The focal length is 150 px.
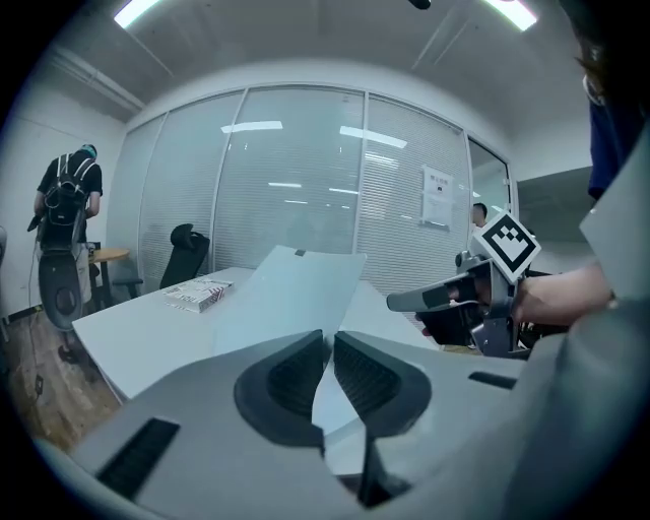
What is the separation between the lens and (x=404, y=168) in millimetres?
1032

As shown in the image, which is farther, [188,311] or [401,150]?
[401,150]

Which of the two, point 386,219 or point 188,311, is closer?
point 188,311

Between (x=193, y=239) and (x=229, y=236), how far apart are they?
0.253m

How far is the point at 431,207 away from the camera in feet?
3.524

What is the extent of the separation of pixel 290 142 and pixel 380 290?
1306 millimetres

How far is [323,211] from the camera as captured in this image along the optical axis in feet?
3.395

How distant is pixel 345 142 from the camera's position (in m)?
0.989

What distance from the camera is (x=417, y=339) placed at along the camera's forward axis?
37.8 centimetres

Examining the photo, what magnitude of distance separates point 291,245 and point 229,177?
0.726 m

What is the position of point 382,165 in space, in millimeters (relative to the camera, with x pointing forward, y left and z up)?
(1021, -417, 697)

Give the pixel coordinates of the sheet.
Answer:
(295, 289)

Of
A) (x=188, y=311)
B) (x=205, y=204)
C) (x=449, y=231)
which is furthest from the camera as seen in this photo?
(x=449, y=231)

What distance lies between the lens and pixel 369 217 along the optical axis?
1057 millimetres

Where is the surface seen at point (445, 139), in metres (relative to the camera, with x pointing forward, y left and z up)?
(1.018, -1.120, 1.116)

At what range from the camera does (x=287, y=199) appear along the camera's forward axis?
101.2cm

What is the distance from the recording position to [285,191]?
1.006 meters

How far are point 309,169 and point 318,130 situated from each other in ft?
1.126
